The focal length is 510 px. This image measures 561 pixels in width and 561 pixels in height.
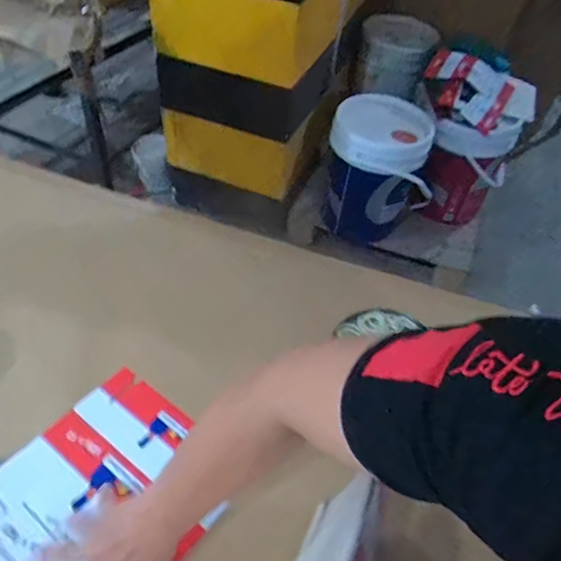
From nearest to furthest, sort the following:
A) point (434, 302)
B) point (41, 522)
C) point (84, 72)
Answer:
point (41, 522) → point (434, 302) → point (84, 72)

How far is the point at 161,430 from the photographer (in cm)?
64.1

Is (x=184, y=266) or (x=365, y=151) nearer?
(x=184, y=266)

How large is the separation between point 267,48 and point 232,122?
0.296 m

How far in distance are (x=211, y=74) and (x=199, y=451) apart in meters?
1.351

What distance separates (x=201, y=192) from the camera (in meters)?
1.848

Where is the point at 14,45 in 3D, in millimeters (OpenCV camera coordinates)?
(-789, -697, 1503)

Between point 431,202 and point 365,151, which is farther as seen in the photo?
point 431,202

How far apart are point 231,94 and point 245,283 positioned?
0.943 meters

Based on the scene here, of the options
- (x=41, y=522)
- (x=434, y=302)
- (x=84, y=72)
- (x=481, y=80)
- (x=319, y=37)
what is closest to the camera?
(x=41, y=522)

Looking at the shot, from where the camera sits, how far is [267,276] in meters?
0.812

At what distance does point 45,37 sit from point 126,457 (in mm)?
1326

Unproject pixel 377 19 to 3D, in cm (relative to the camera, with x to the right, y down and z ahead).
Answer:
(34.4, -92.2, 179.6)

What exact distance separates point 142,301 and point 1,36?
1165 mm

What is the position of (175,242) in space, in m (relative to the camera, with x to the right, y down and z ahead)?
(-0.174, -0.063, 0.838)

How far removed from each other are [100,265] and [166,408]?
311mm

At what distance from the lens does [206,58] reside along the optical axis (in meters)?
1.499

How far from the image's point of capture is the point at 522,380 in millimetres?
185

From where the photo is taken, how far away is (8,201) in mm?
886

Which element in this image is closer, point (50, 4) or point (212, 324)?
point (212, 324)

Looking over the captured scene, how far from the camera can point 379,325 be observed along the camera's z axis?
2.519ft

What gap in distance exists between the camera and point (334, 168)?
5.180 feet

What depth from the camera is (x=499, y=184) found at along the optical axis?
1.784m
